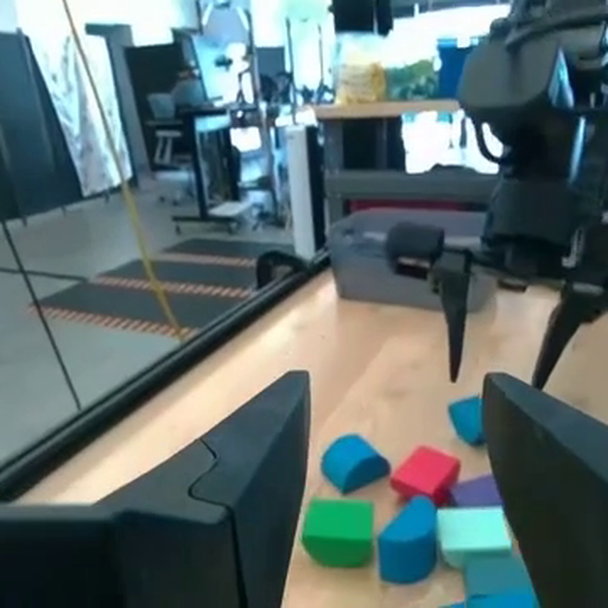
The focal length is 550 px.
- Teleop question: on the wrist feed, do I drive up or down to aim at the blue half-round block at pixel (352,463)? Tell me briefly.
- Down.
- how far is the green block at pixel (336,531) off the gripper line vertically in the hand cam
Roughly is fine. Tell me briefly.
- 0.16m down relative to the gripper axis.
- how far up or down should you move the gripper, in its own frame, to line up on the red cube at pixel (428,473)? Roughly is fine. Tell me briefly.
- Move 0.15m down.
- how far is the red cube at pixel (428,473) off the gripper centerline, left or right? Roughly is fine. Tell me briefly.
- Maybe 0.04m to the right.
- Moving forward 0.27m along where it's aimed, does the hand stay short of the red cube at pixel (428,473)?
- no
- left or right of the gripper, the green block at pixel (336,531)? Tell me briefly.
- Left, that's it.
